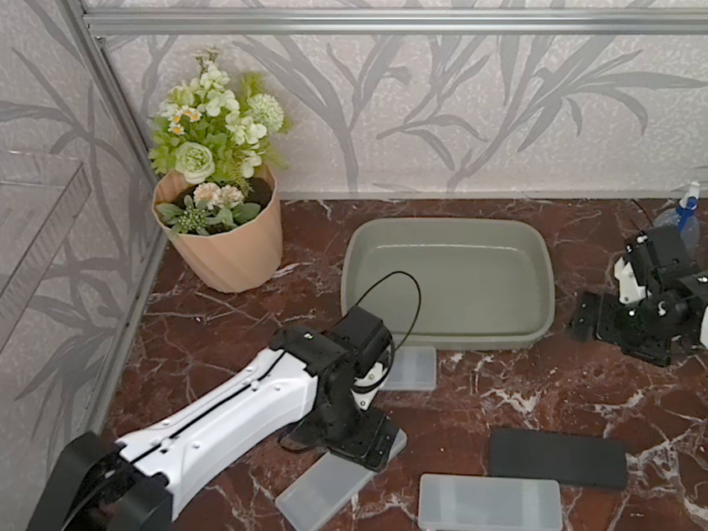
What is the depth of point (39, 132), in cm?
89.4
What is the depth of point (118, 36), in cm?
99.5
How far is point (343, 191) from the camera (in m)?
1.27
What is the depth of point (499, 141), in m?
1.18
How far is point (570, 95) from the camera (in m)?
1.10
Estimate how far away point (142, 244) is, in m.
1.20
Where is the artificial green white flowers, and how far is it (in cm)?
(212, 137), 91.9 cm
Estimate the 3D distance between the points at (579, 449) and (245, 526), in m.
0.49
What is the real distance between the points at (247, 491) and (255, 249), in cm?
36.0
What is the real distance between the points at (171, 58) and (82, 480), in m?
0.79
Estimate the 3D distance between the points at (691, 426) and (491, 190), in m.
0.57
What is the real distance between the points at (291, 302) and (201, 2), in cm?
51.2
